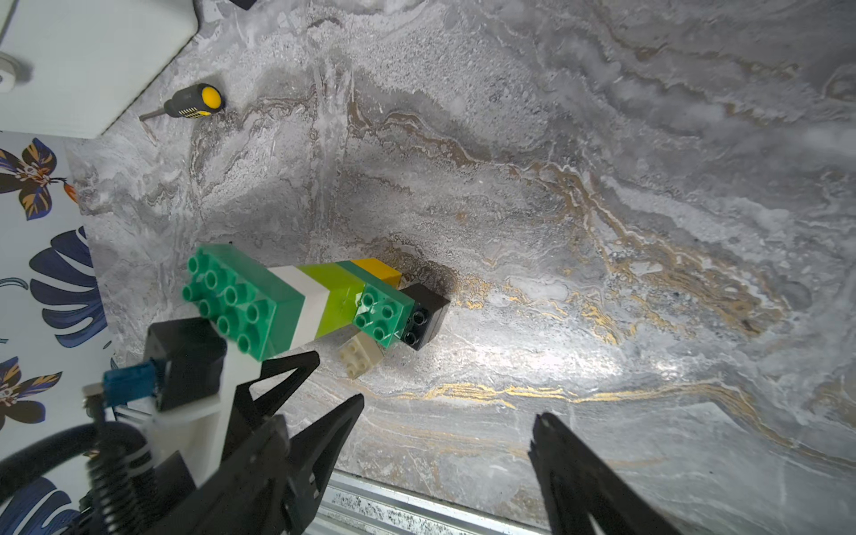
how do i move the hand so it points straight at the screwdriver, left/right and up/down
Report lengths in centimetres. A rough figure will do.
left: 23 cm; up: 9 cm
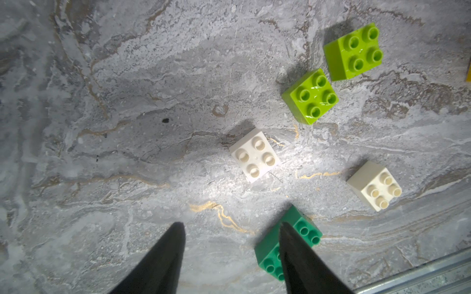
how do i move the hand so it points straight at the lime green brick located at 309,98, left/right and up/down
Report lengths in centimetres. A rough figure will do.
right: 6 cm; up: 6 cm
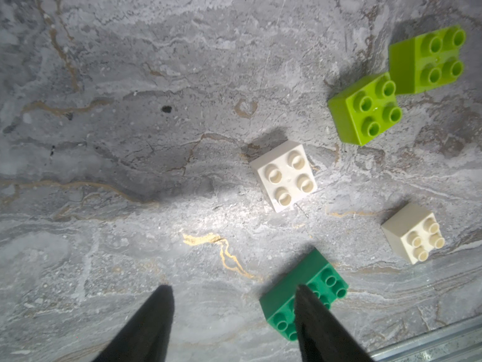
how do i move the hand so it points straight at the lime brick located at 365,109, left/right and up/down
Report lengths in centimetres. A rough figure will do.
right: 8 cm; up: 7 cm
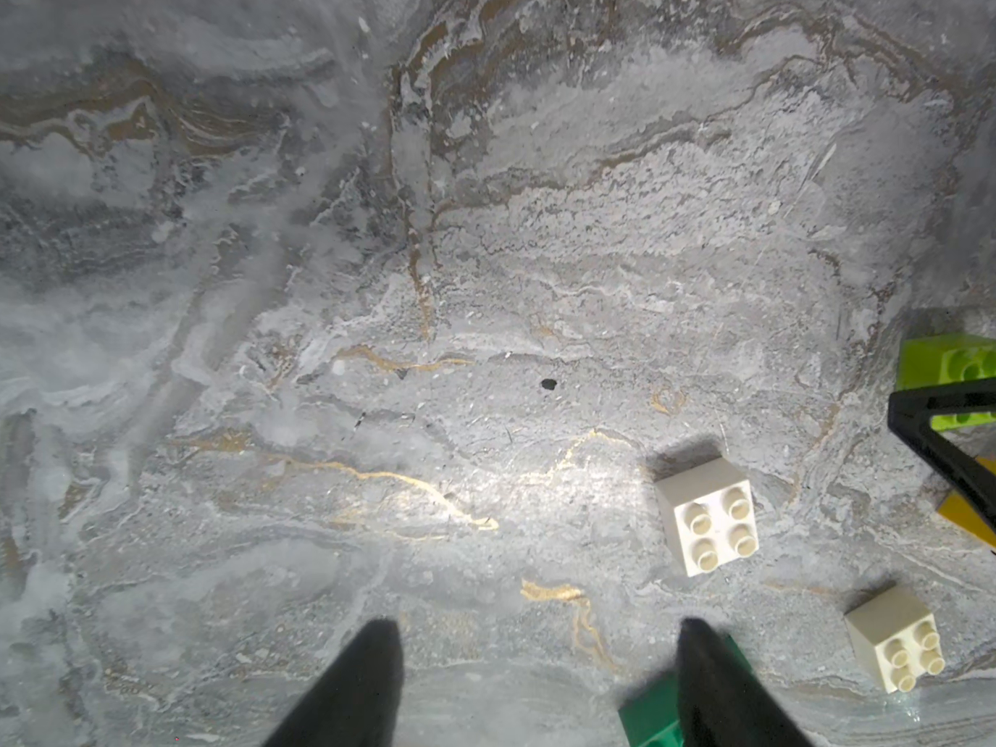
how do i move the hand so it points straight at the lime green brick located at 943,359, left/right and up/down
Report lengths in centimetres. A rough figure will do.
right: 16 cm; up: 1 cm
